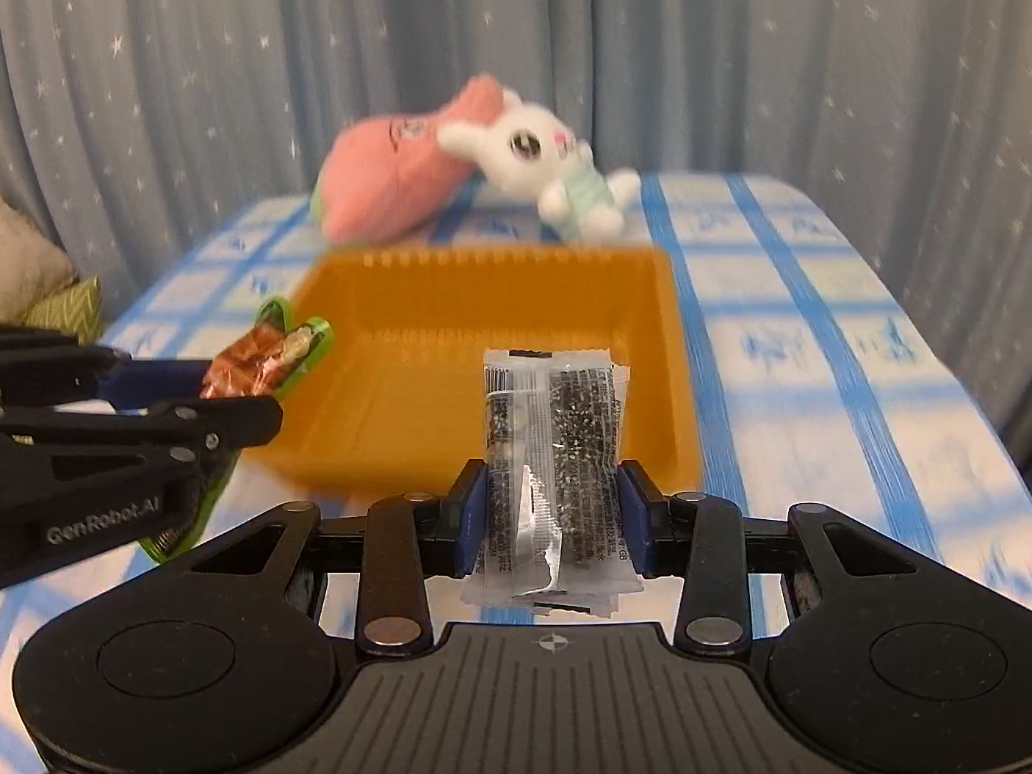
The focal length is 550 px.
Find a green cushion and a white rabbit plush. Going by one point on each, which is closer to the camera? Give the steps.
Green cushion: pixel (82, 315), depth ≈ 72.0 cm
White rabbit plush: pixel (527, 153), depth ≈ 46.9 cm
Comparison: 46.9 < 72.0
Answer: white rabbit plush
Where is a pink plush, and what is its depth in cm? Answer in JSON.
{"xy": [384, 179], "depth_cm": 49.9}
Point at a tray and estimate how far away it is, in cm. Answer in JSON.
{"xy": [388, 415], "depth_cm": 36.3}
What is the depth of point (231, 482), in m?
0.315
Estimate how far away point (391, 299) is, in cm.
41.7
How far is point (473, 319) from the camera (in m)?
0.418
